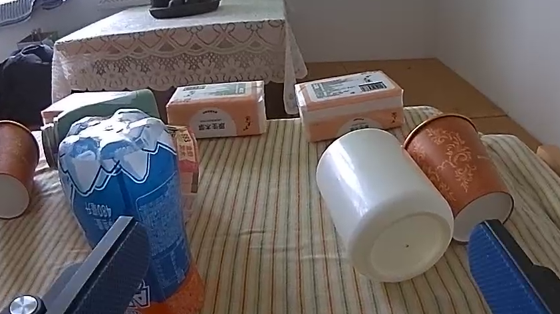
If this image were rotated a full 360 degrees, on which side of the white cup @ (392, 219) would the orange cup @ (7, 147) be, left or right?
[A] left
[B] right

A

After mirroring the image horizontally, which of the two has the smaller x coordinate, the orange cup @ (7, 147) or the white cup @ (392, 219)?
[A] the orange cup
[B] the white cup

B

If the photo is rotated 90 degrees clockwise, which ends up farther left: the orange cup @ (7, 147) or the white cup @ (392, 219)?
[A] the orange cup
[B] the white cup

B

